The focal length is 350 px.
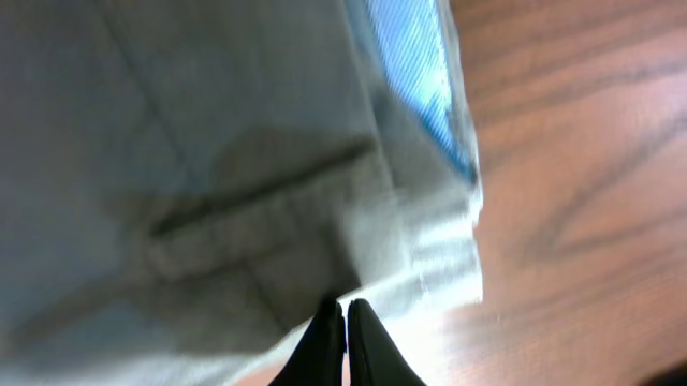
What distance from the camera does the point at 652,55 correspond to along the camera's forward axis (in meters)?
0.103

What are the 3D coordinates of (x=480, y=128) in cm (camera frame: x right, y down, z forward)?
(3.9, -1.9, 10.1)

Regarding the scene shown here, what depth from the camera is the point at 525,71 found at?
3.77 inches

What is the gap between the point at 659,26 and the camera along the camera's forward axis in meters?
0.099

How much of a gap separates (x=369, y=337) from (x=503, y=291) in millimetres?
90

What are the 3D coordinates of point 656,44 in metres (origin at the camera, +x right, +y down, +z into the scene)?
(0.092, -0.044, 0.102)

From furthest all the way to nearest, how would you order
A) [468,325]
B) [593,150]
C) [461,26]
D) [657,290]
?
[657,290] → [468,325] → [593,150] → [461,26]

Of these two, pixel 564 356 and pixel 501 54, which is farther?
pixel 564 356

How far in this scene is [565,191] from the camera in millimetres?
122

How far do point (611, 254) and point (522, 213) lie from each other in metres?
0.058

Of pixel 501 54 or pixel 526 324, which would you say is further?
pixel 526 324

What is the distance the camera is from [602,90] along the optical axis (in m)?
0.105

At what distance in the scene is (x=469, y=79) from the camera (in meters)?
0.094

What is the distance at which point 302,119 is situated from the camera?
0.300 feet

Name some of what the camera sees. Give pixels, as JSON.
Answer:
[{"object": "fabric", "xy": [215, 161]}]

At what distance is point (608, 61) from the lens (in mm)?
101

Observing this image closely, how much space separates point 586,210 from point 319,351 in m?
0.116
